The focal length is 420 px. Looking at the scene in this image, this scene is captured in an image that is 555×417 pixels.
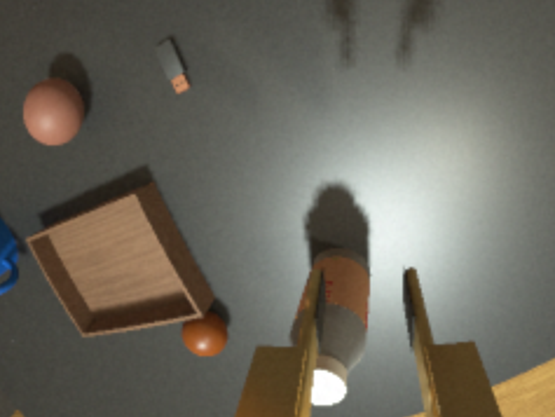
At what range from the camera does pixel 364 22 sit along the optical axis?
263 millimetres

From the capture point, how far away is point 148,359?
0.449 metres

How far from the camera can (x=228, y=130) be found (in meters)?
0.319

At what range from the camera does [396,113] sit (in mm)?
281

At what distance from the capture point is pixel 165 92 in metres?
0.321

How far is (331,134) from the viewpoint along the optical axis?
299 mm

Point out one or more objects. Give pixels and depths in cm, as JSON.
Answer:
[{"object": "tray", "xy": [122, 265], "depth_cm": 39.8}, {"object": "ball", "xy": [204, 333], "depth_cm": 35.8}, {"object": "bottle", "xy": [338, 322], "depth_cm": 24.9}, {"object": "plug", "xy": [172, 64], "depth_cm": 30.3}]

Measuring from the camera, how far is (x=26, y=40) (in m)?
0.343

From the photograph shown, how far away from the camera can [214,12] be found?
287mm
